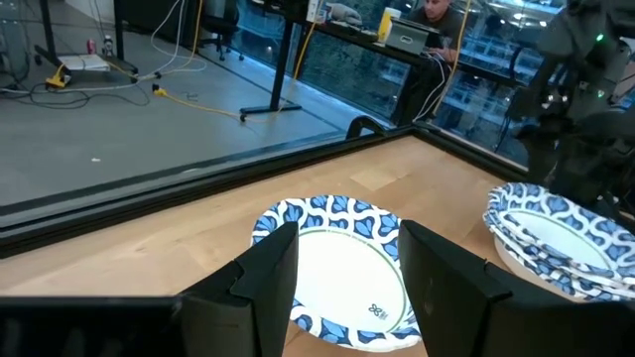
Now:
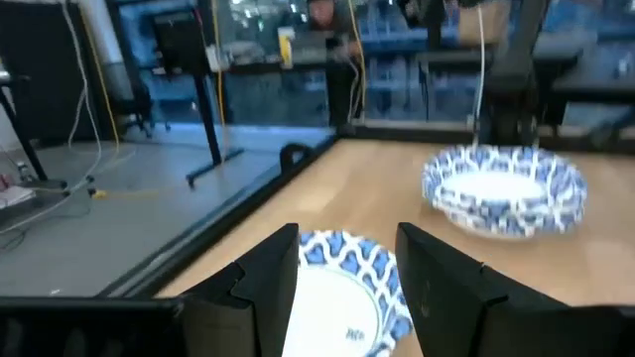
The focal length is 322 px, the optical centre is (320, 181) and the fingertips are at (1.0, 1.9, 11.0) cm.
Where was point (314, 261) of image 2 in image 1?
[359, 231]
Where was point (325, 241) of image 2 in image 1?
[378, 217]
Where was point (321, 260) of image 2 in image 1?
[368, 233]
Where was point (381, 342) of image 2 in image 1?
[410, 328]
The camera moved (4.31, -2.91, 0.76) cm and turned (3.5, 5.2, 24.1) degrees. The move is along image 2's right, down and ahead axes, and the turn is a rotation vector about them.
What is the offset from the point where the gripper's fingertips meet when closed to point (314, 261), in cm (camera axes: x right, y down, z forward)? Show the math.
Match in image 1: (359, 231)
Lens distortion: small
Corrected for the turn = (359, 231) rotated by (-3.5, -5.2, -24.1) degrees = (352, 236)
Disparity in x = 352 − 314 = 38 px
Pixels from centre = 352 − 320 = 32 px
Depth = (focal length × move right − pixels from centre × move ahead) / disparity = (322 × 4.31 − 32 × 0.76) / 38 = (1387.82 − 24.32) / 38 = 1363.5 / 38 = 35.9 cm
Right of the camera = (x − centre x) × depth / focal length = (314 − 320) × 35.9 / 322 = -0.7 cm
Down from the camera = (y − centre y) × depth / focal length = (261 − 181) × 35.9 / 322 = 8.9 cm
From the fingertips = (right, down, depth) − fingertips = (-0.7, 8.9, 35.9) − (1.0, 1.9, 11.0) = (-1.7, 7.0, 24.9) cm
If I closed now, would that point be between the fingertips? no
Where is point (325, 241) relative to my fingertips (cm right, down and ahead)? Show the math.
Match in image 1: (378, 217)
Lens distortion: small
Corrected for the turn = (378, 217) rotated by (-3.5, -5.2, -24.1) degrees = (363, 215)
Disparity in x = 363 − 325 = 38 px
Pixels from centre = 363 − 320 = 43 px
Depth = (focal length × move right − pixels from centre × move ahead) / disparity = (322 × 4.31 − 43 × 0.76) / 38 = (1387.82 − 32.68) / 38 = 1355.14 / 38 = 35.7 cm
Right of the camera = (x − centre x) × depth / focal length = (325 − 320) × 35.7 / 322 = 0.6 cm
Down from the camera = (y − centre y) × depth / focal length = (241 − 181) × 35.7 / 322 = 6.7 cm
From the fingertips = (right, down, depth) − fingertips = (0.6, 6.7, 35.7) − (1.0, 1.9, 11.0) = (-0.4, 4.8, 24.7) cm
If I closed now, would that point be between the fingertips? no
